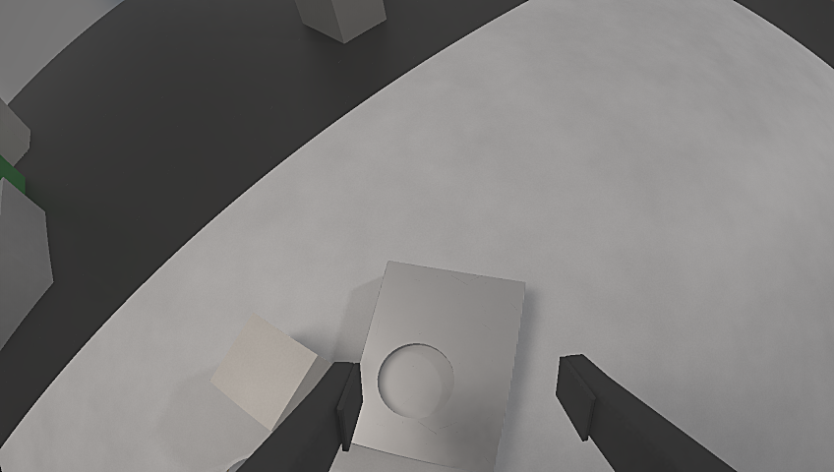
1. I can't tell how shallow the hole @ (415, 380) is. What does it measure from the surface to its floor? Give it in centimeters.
0.4
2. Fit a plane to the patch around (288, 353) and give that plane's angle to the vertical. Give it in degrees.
90
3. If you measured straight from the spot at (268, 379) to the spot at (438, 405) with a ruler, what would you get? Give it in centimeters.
7.3
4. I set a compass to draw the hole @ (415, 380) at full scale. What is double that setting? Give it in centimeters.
3.4
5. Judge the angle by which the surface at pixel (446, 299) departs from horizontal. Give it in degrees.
0
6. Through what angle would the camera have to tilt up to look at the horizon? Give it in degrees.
60
